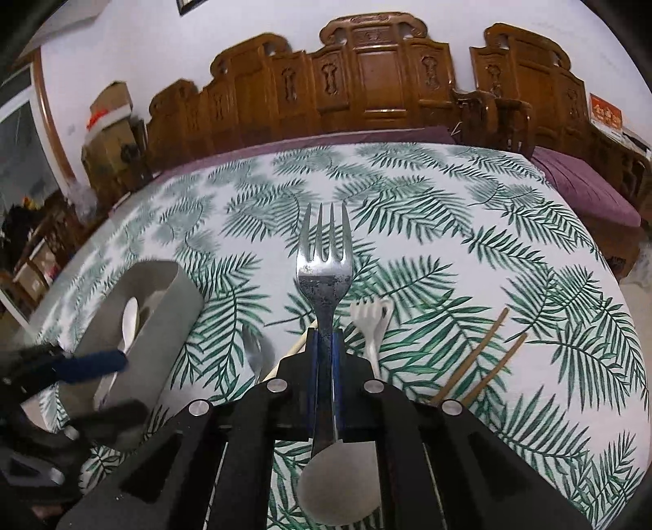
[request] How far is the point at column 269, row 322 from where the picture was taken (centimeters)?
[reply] Estimated at 22.6 centimeters.
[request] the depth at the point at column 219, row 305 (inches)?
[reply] Depth: 10.0 inches.
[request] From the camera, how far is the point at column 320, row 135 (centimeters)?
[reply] It's roughly 111.5 centimeters from the lens.
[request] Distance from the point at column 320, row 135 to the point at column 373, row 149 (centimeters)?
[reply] About 74.8 centimeters.
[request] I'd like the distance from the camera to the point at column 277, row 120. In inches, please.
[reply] Close to 45.1 inches.
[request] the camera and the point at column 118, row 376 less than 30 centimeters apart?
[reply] yes
